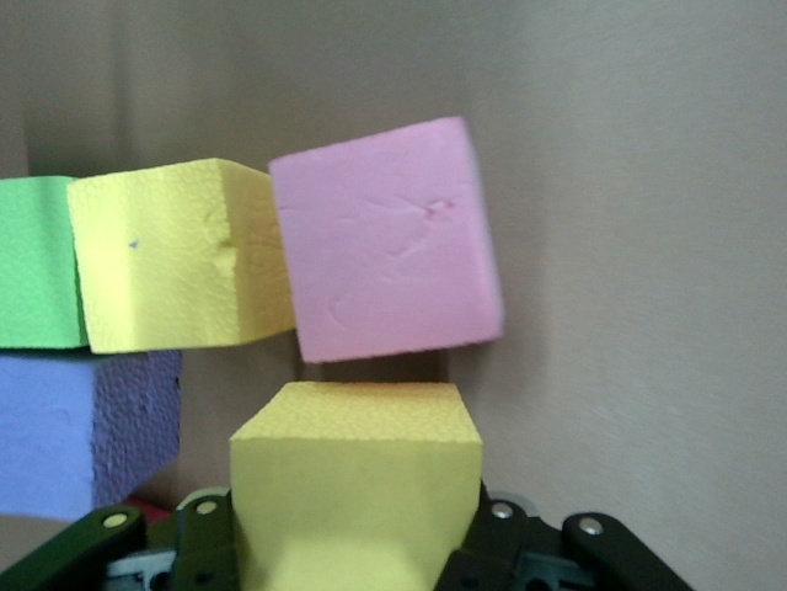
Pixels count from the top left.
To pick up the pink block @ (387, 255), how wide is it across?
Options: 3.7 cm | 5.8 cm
5.8 cm
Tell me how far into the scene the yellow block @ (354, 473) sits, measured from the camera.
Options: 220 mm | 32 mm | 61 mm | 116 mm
116 mm
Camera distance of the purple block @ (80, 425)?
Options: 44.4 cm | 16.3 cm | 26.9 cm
16.3 cm
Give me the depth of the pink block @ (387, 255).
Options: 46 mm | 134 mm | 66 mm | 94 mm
134 mm
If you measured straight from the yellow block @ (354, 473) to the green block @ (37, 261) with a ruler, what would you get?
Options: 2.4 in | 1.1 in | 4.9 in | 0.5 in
4.9 in
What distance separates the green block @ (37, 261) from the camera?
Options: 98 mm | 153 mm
153 mm
